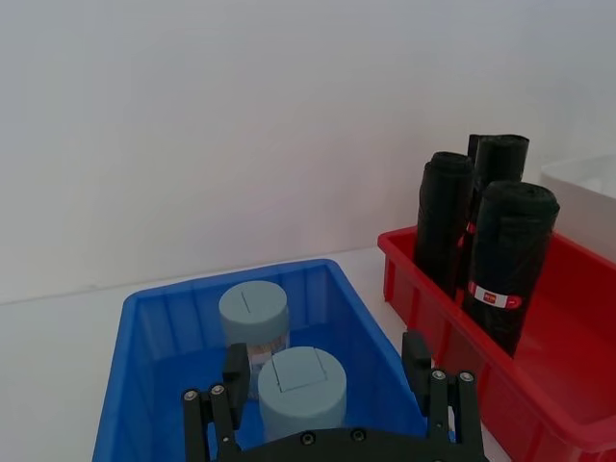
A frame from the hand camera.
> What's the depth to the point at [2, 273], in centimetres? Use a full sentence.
The estimated depth of the point at [2, 273] from the camera is 37.2 centimetres.
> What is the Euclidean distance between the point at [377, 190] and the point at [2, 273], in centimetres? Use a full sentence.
The 3D distance between the point at [377, 190] and the point at [2, 273] comes to 40.8 centimetres.
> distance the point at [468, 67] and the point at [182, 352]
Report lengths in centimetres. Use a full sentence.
The direct distance between the point at [468, 67] and the point at [182, 352] works out to 42.4 centimetres.
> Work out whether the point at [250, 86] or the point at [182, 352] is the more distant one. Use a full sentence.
Comparing the point at [250, 86] with the point at [182, 352], the object at greater depth is the point at [250, 86].
